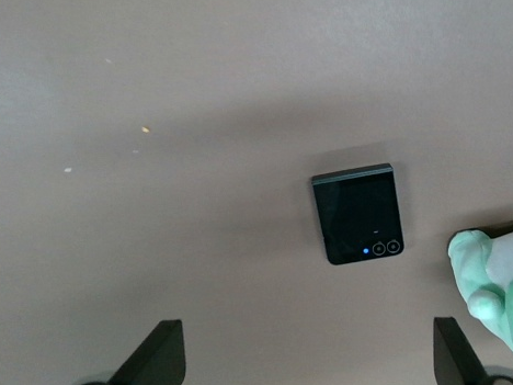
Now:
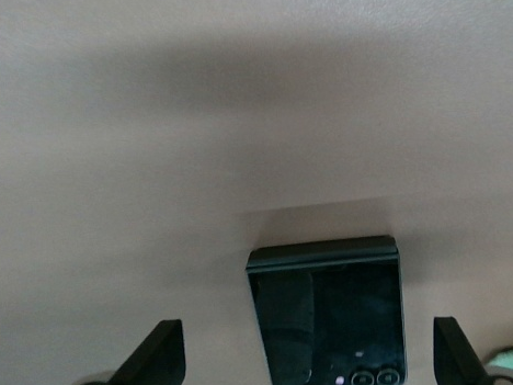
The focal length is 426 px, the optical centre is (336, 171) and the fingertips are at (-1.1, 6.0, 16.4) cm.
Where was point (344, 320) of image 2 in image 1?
[366, 212]
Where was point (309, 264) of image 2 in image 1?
[345, 178]
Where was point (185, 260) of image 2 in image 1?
[275, 185]
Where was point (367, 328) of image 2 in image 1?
[379, 216]
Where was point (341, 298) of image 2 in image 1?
[363, 198]
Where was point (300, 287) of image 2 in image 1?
[340, 192]
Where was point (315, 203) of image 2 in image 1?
[345, 147]
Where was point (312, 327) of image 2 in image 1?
[348, 217]
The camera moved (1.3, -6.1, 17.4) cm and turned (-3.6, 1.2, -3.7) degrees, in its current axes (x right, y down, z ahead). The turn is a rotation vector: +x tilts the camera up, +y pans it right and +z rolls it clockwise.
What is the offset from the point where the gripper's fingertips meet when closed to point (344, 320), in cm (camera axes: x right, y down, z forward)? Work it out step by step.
Match in image 1: (366, 212)
Lens distortion: small
Without the rotation = (366, 212) rotated by (3.6, -1.2, 3.7) degrees = (355, 187)
Parallax in y = 187 - 320 = -133 px
Pixels from centre = 187 - 171 = 16 px
Depth = (focal length · move down - pixels from centre · move ahead) / parallax = (426 · (-6.1) - 16 · 17.4) / (-133) = (-2598.6 - 278.4) / (-133) = -2877 / (-133) = 21.6 cm
Right of the camera = (x - centre x) · depth / focal length = (344 - 336) · 21.6 / 426 = 0.4 cm
Down from the camera = (y - centre y) · depth / focal length = (320 - 171) · 21.6 / 426 = 7.6 cm
Offset = (right, down, depth) - fingertips = (0.4, 7.6, 21.6) - (-1.1, 6.0, 16.4) = (1.5, 1.6, 5.2) cm
Between the fingers? no
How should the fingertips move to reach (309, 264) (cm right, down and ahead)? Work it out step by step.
Match in image 1: (345, 178)
Lens distortion: small
Without the rotation = (345, 178) rotated by (3.6, -1.2, 3.7) degrees = (336, 152)
Parallax in y = 152 - 264 = -112 px
Pixels from centre = 152 - 171 = -19 px
Depth = (focal length · move down - pixels from centre · move ahead) / parallax = (426 · (-6.1) - (-19) · 17.4) / (-112) = (-2598.6 - (-330.6)) / (-112) = -2268 / (-112) = 20.2 cm
Right of the camera = (x - centre x) · depth / focal length = (309 - 336) · 20.2 / 426 = -1.3 cm
Down from the camera = (y - centre y) · depth / focal length = (264 - 171) · 20.2 / 426 = 4.4 cm
Offset = (right, down, depth) - fingertips = (-1.3, 4.4, 20.2) - (-1.1, 6.0, 16.4) = (-0.2, -1.6, 3.8) cm
Between the fingers? no
